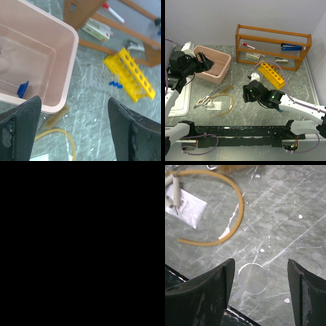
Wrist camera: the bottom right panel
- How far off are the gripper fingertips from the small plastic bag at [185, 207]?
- Looks like 24.5 centimetres.
